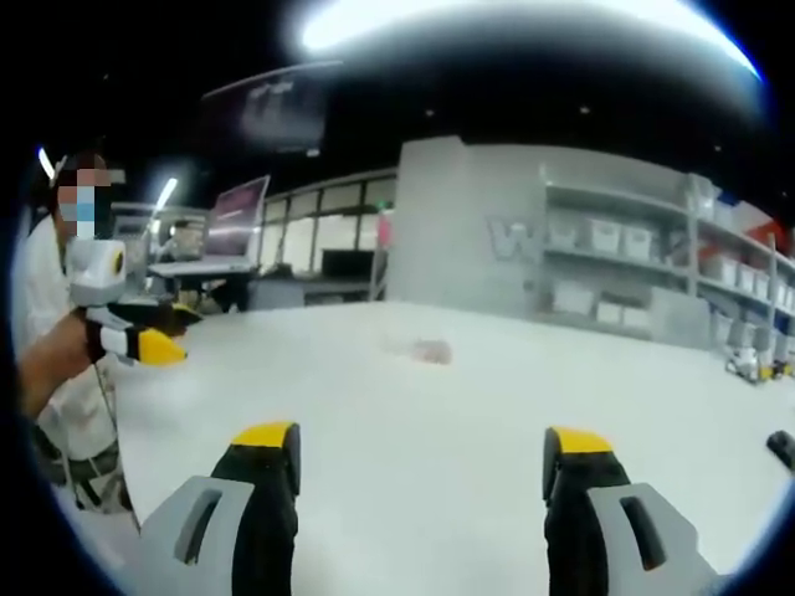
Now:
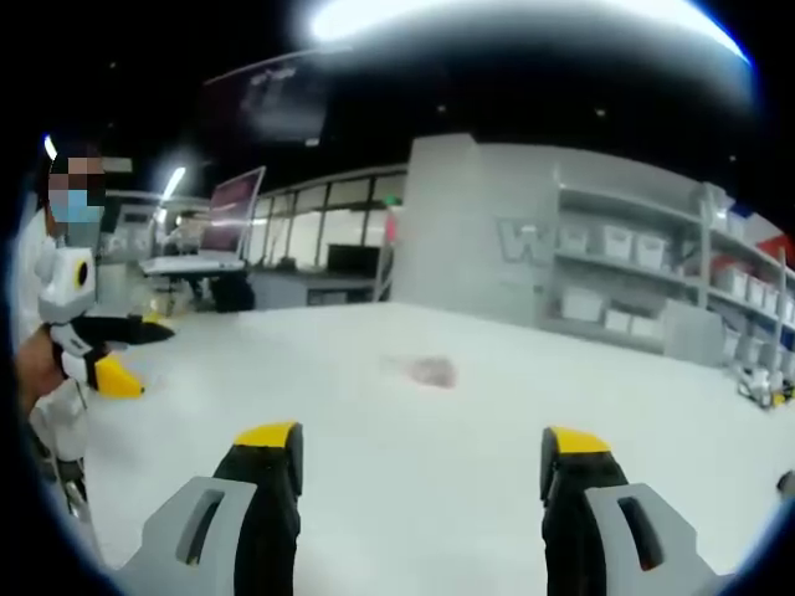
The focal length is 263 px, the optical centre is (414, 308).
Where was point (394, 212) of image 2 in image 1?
[386, 216]
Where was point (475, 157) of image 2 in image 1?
[464, 158]
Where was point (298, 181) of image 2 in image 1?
[291, 188]
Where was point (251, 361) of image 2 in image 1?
[267, 349]
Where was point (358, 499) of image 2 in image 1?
[373, 440]
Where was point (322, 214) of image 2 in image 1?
[315, 220]
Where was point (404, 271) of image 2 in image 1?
[398, 272]
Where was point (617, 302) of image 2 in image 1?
[608, 294]
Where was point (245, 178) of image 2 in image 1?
[249, 186]
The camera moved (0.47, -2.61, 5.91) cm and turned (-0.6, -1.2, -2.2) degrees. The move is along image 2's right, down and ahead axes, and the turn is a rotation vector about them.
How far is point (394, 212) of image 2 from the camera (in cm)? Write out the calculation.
Same point in image 1: (386, 216)
Lens distortion: small
With the camera's turn undone = (386, 216) rotated by (0.6, 1.2, 2.2) degrees = (395, 212)
Shift in x = 395 - 394 = 1 px, too small to triangulate
Depth by eye ~ 299.5 cm
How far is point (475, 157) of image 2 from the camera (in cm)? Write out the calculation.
Same point in image 1: (464, 158)
Lens distortion: too large to triangulate
Depth by eye ~ 268.7 cm
